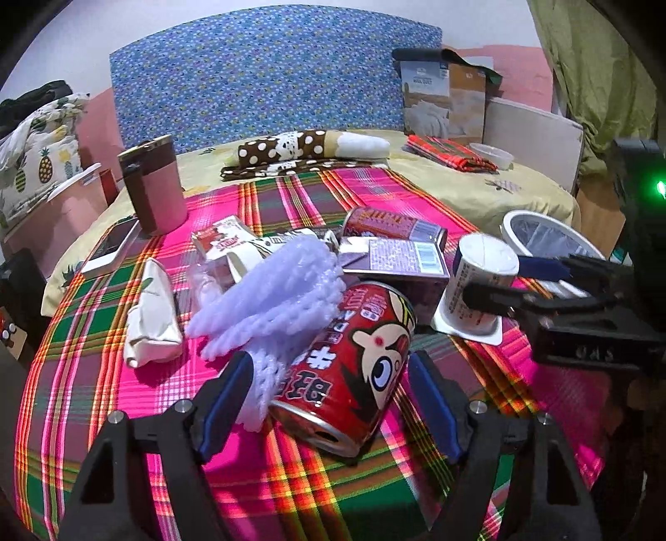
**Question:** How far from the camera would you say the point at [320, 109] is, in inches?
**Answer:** ~45.3 in

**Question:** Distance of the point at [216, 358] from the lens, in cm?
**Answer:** ~16.1 cm

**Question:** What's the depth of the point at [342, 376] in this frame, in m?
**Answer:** ~0.100 m

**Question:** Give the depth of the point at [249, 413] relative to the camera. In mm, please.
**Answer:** ~113 mm

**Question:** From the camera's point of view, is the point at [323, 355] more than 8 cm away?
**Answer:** Yes

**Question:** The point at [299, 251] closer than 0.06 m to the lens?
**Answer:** No

